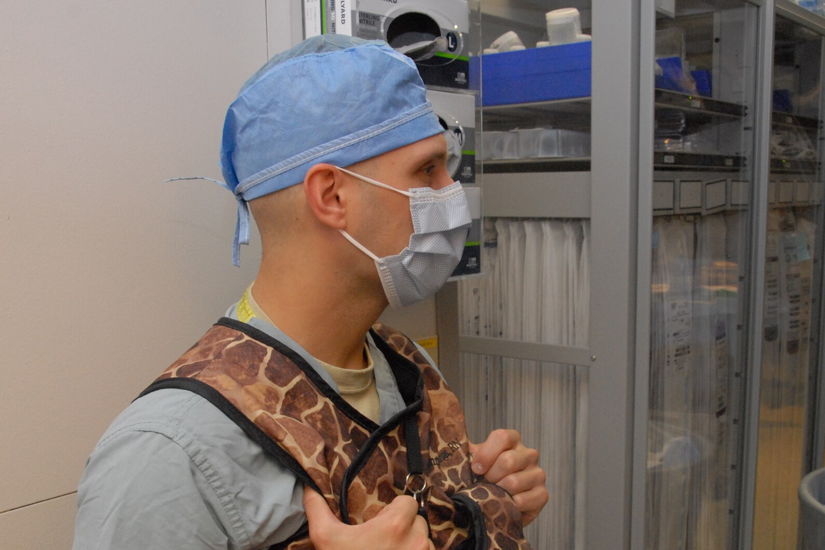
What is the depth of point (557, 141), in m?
2.11
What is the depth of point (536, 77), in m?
2.05
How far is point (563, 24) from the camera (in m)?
2.02
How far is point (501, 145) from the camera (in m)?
2.22
